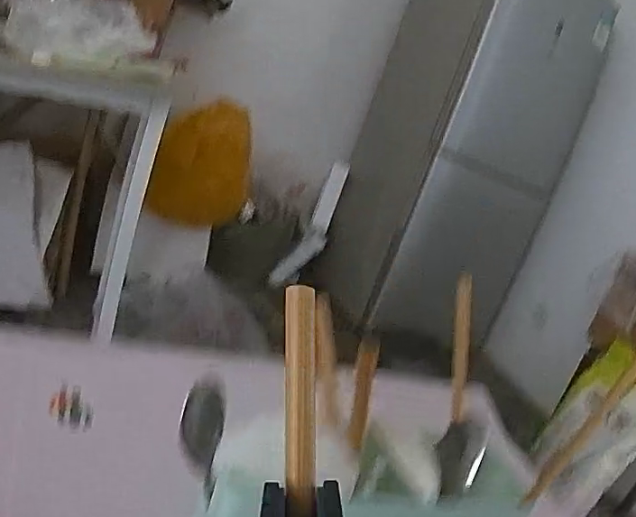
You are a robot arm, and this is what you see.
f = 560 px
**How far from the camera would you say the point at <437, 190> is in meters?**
1.89m

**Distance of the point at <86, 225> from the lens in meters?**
1.67m

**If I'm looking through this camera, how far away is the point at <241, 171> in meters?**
1.88m

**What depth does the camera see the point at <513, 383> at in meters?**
2.12m

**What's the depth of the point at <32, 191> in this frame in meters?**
1.36m

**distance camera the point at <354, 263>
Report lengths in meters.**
2.14m

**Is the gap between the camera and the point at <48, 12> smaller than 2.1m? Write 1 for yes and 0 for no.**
1

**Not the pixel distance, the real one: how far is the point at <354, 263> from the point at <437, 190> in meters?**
0.45m

